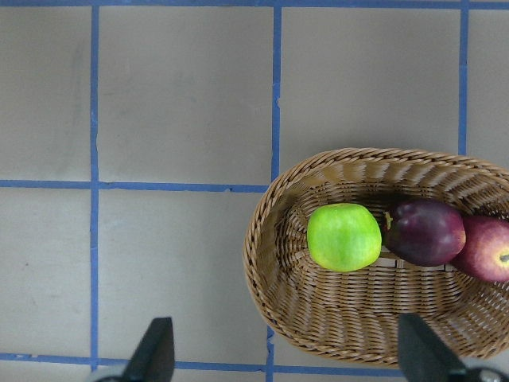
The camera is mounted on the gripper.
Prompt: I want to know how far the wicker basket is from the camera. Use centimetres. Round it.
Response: 46

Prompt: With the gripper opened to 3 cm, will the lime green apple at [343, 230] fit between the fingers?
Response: No.

